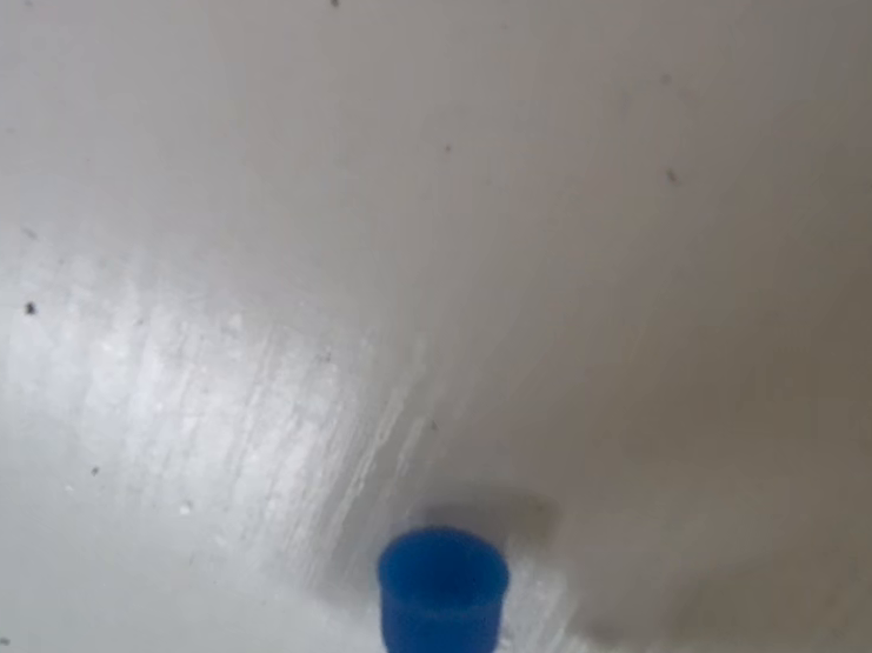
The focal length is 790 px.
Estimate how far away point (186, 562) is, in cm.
11.8
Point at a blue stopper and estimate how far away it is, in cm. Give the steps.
Location: (441, 572)
Edges: (382, 610), (498, 633)
Apparent span = √((498 − 382)² + (633 − 610)²) = 118 px
True span ≈ 1.6 cm
Distance = focal length × true span / apparent span = 790 × 1.6 / 118 = 10.7 cm
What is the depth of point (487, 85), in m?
0.09
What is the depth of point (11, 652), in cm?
12.8
